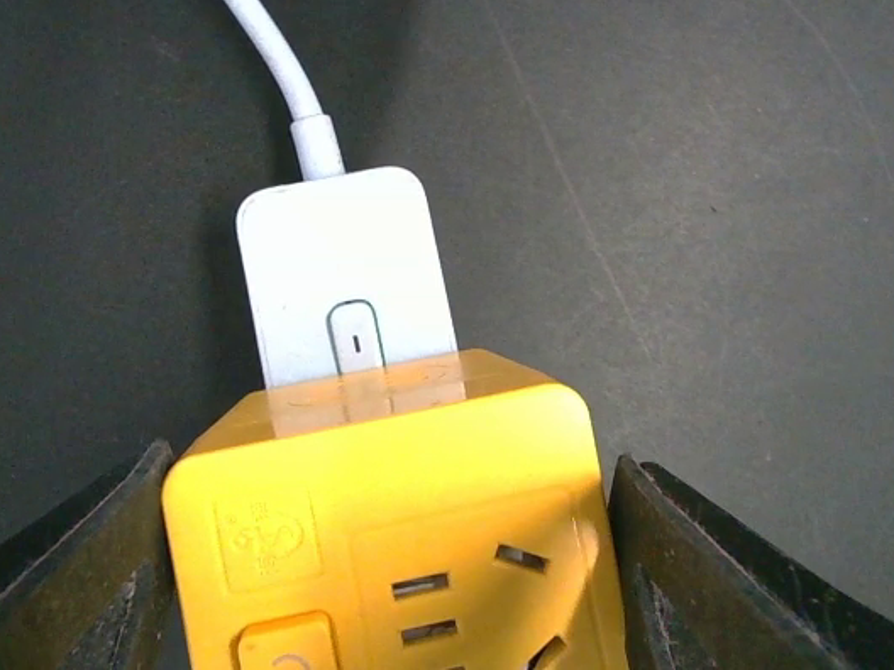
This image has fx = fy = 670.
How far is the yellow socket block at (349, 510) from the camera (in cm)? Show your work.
Real size ≈ 5.8 cm
Opposite edges: (165, 510), (605, 510)
Size in the image = 605 - 165 = 440 px
Distance from the camera = focal length × real size / size in the image = 670 × 5.8 / 440 = 8.8 cm
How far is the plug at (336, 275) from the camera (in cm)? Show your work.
Real size ≈ 4.2 cm
Opposite edges: (249, 292), (437, 256)
Size in the image = √((437 - 249)² + (292 - 256)²) = 191 px
Distance from the camera = focal length × real size / size in the image = 670 × 4.2 / 191 = 14.7 cm
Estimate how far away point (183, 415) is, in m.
0.170
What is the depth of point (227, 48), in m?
0.177
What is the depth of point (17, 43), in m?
0.174
